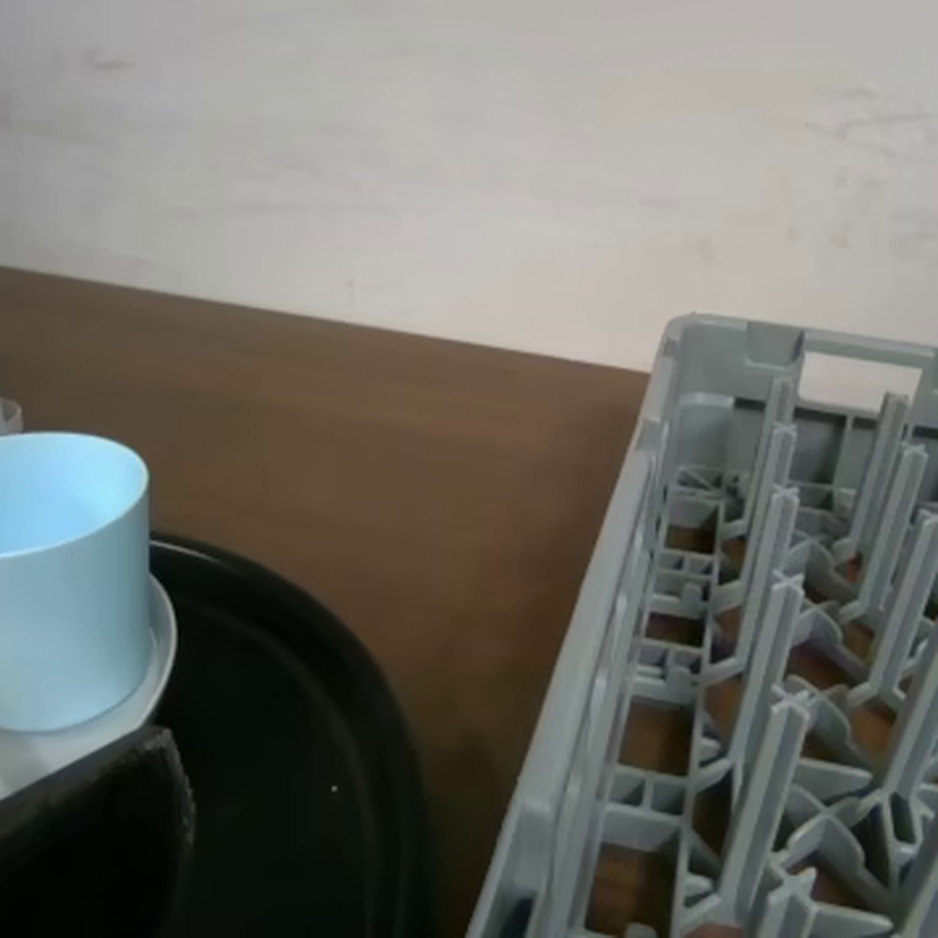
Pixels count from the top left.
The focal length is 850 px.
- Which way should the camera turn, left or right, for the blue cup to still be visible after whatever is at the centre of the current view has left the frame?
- Left
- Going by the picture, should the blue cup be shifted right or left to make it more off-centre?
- Left
